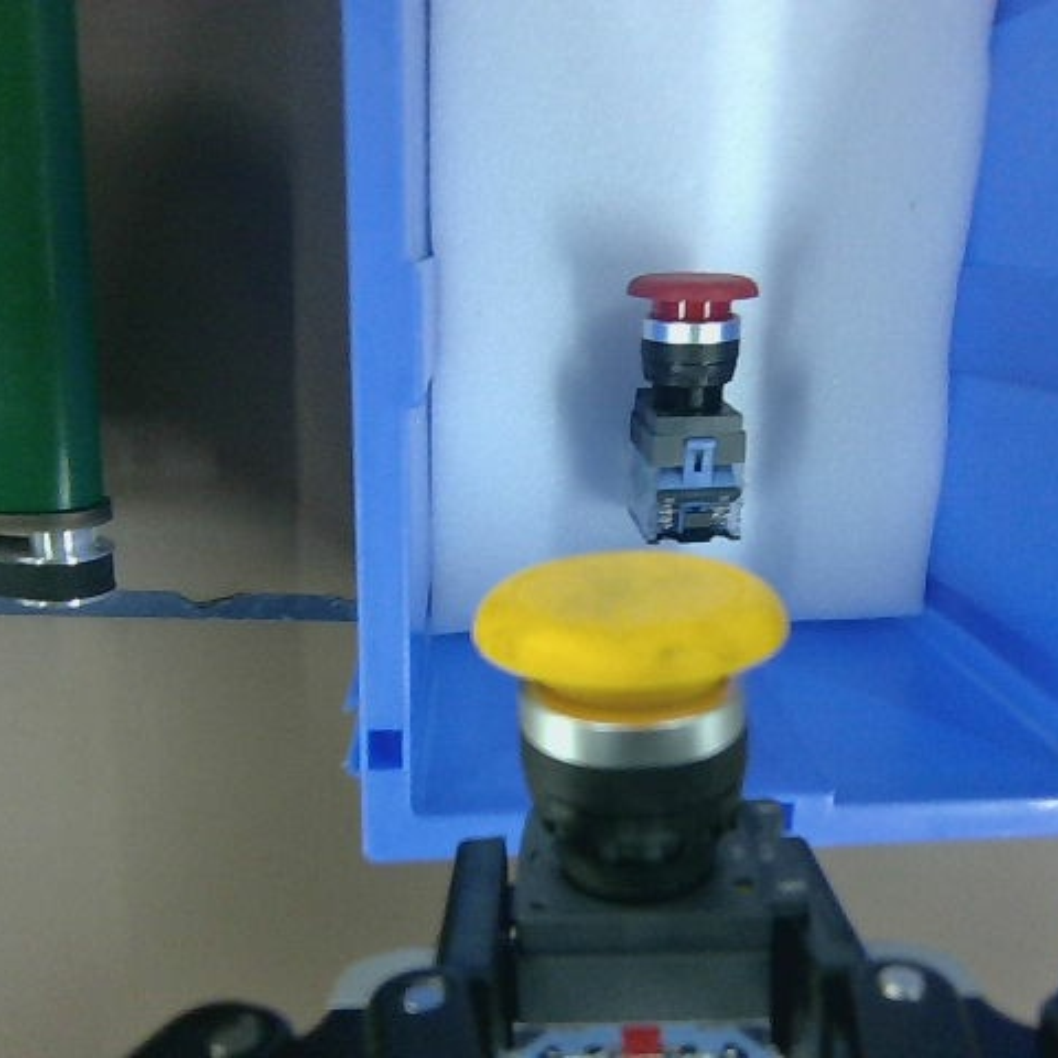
Whats the length of the yellow button
A rough figure will do.
=> 0.04m
Which object lies further away from the lens, the blue bin or the yellow button?
=> The blue bin
